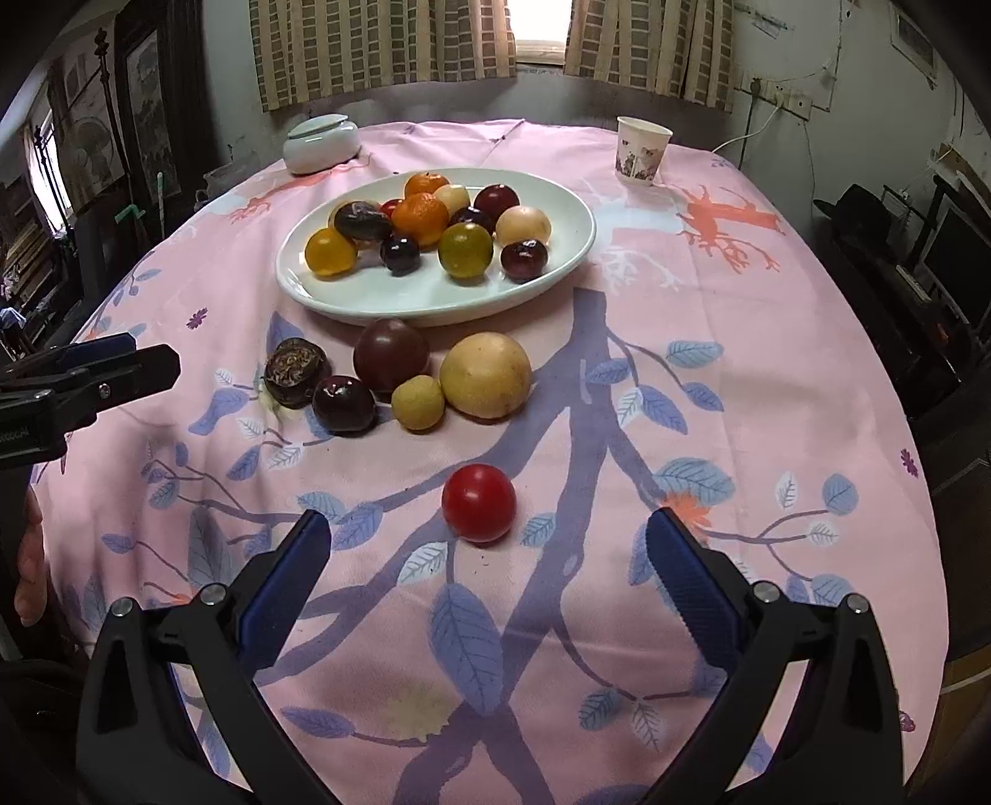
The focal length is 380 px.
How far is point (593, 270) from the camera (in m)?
0.273
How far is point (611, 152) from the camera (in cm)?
48.0
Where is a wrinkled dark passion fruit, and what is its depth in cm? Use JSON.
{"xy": [294, 373], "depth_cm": 19.3}
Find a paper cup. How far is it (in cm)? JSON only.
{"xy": [641, 153], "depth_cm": 36.3}
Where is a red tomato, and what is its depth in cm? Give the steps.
Position in the image: (479, 503)
Edges: (478, 463), (478, 545)
Size in pixels = 545 - 463 = 82 px
Real size ≈ 3.3 cm
Depth = focal length * real size / size in pixels = 380 * 3.3 / 82 = 15.3 cm
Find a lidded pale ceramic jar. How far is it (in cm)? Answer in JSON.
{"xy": [323, 145], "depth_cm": 46.1}
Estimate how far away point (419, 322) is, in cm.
20.6
